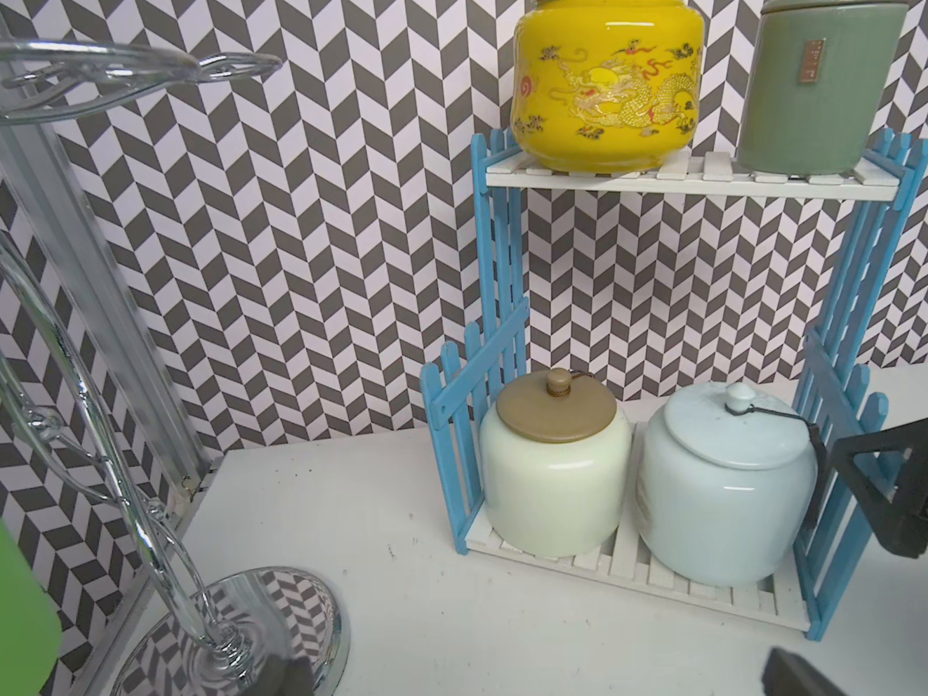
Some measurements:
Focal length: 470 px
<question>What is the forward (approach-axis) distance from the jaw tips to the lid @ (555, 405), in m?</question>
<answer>Around 0.281 metres forward.</answer>
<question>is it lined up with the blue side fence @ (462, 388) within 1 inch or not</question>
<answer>no</answer>
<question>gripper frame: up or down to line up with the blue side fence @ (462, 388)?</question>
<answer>It's down.</answer>
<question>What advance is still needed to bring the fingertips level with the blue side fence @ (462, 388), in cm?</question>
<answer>I'd say 27.6 centimetres.</answer>
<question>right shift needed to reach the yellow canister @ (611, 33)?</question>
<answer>yes</answer>
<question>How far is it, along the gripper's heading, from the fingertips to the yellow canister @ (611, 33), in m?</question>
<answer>That'd be 0.252 metres.</answer>
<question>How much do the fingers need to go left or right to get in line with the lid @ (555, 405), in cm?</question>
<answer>3.8 centimetres right, roughly.</answer>
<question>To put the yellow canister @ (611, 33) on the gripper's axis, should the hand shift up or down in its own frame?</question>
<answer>It's up.</answer>
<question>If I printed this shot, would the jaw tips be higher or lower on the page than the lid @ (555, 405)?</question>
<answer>The jaw tips are lower in the shot.</answer>
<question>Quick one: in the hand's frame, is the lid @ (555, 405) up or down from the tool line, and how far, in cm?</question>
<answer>Move the gripper 9.4 centimetres down.</answer>
